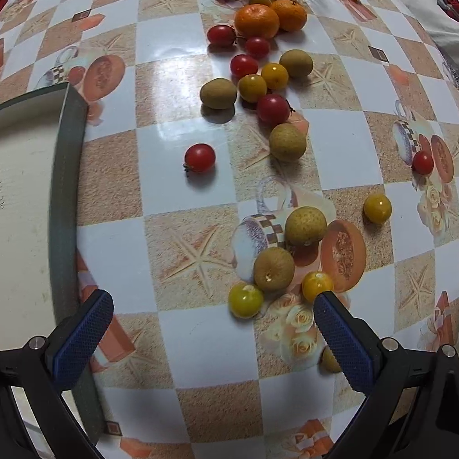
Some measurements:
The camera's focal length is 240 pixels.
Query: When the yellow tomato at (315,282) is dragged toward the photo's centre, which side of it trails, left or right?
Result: right
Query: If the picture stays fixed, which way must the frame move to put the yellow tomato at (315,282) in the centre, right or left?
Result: right
